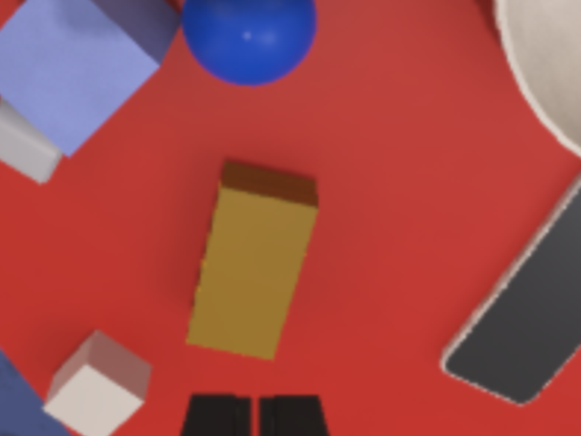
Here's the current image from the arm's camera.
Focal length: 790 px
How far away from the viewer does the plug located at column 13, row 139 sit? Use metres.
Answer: 0.346 metres
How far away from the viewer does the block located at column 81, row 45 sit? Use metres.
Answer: 0.277 metres
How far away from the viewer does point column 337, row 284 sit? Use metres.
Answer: 0.417 metres
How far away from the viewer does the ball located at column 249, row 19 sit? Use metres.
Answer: 0.294 metres
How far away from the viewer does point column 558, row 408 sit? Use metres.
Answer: 0.462 metres
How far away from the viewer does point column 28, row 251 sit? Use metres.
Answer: 0.406 metres
